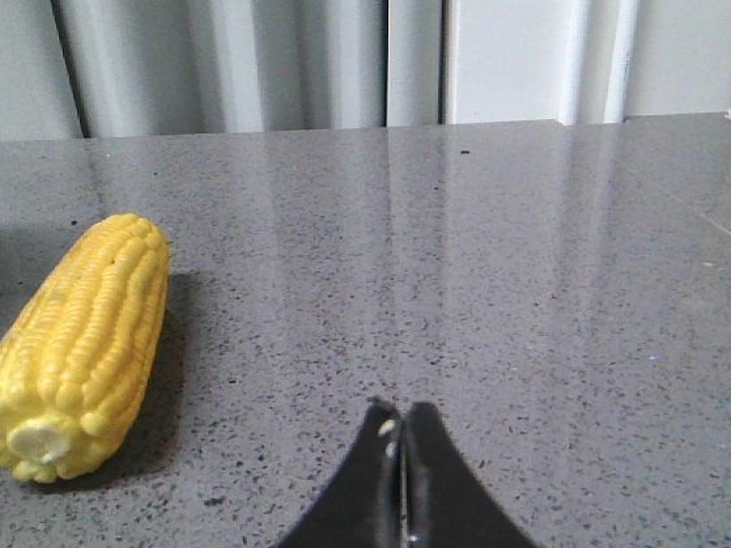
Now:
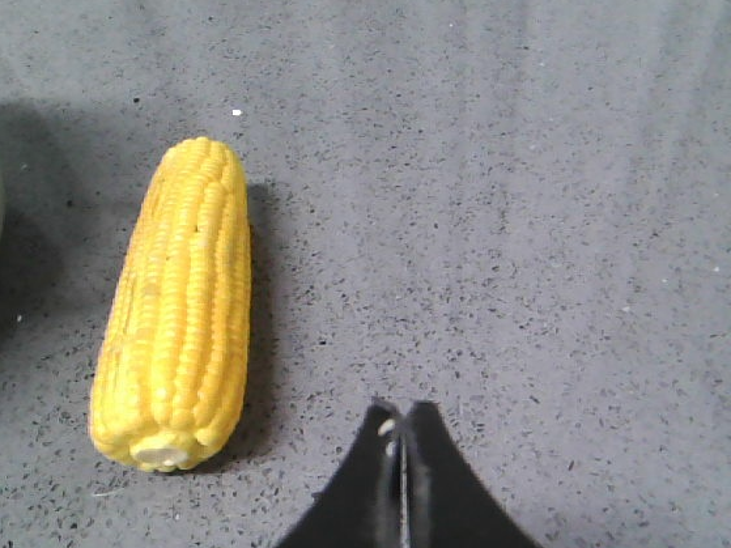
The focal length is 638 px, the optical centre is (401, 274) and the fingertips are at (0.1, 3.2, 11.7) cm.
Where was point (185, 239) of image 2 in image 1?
[99, 267]
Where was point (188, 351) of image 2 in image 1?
[86, 337]
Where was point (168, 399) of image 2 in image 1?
[57, 372]
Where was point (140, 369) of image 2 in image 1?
[32, 348]
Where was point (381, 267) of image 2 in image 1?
[297, 325]
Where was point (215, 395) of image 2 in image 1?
[108, 379]
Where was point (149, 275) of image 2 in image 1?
[58, 287]
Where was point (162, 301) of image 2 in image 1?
[68, 304]
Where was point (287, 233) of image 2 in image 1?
[205, 305]
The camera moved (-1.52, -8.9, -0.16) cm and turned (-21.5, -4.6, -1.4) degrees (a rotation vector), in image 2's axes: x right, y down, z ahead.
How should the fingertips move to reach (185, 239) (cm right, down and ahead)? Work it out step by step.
Same point in image 1: (99, 267)
Lens distortion: small
Without the rotation = (99, 267) rotated by (21.5, 4.6, 1.4) degrees = (142, 12)
Parallax in y = 12 - 239 = -227 px
Pixels from centre = 12 - 274 = -262 px
Depth = (focal length * move down - pixels from centre * move ahead) / parallax = (638 * (-8.9) - (-262) * (-0.16)) / (-227) = (-5678.2 - 41.92) / (-227) = -5720.12 / (-227) = 25.2 cm
Right of the camera = (x - centre x) * depth / focal length = (185 - 401) * 25.2 / 638 = -8.5 cm
Down from the camera = (y - centre y) * depth / focal length = (239 - 274) * 25.2 / 638 = -1.4 cm
From the fingertips = (right, down, depth) - fingertips = (-8.5, -1.4, 25.2) - (0.1, 3.2, 11.7) = (-8.6, -4.6, 13.5) cm
Between the fingers? no
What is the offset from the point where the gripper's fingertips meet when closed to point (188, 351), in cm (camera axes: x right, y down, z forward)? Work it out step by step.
Same point in image 1: (86, 337)
Lens distortion: small
Without the rotation = (86, 337) rotated by (21.5, 4.6, 1.4) degrees = (139, 87)
Parallax in y = 87 - 351 = -264 px
Pixels from centre = 87 - 274 = -187 px
Depth = (focal length * move down - pixels from centre * move ahead) / parallax = (638 * (-8.9) - (-187) * (-0.16)) / (-264) = (-5678.2 - 29.92) / (-264) = -5708.12 / (-264) = 21.6 cm
Right of the camera = (x - centre x) * depth / focal length = (188 - 401) * 21.6 / 638 = -7.2 cm
Down from the camera = (y - centre y) * depth / focal length = (351 - 274) * 21.6 / 638 = 2.6 cm
From the fingertips = (right, down, depth) - fingertips = (-7.2, 2.6, 21.6) - (0.1, 3.2, 11.7) = (-7.3, -0.6, 9.9) cm
Between the fingers? no
